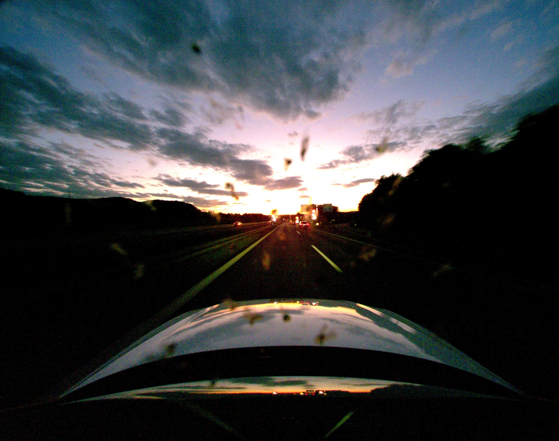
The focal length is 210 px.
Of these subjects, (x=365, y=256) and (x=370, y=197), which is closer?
(x=365, y=256)

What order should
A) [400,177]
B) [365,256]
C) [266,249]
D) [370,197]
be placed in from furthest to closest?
[370,197] > [400,177] > [266,249] > [365,256]

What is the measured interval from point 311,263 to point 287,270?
135cm

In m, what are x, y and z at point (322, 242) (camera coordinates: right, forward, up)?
(2.68, 14.52, -1.57)

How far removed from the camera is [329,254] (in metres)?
9.20

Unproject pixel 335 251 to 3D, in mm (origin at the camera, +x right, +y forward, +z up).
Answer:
(2547, 10176, -1542)

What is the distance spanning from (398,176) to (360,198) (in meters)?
21.0

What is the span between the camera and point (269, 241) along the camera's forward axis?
15818 mm

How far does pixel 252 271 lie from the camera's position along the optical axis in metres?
6.25

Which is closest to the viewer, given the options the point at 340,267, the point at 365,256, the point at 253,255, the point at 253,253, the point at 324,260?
the point at 340,267

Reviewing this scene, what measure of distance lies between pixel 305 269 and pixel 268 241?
8814 mm

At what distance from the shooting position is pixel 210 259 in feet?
25.7

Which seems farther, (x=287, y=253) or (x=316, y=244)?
(x=316, y=244)

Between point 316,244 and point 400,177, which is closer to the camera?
point 316,244

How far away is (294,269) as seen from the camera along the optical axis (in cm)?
650

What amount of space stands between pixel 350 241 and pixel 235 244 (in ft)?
25.6

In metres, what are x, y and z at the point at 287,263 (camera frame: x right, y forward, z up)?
(0.15, 7.51, -1.55)

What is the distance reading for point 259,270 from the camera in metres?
6.51

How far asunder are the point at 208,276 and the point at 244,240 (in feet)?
30.2

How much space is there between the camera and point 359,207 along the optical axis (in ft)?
229

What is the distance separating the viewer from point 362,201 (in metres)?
68.7

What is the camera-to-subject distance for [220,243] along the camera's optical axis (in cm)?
956

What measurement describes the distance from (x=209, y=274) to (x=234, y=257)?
268 centimetres
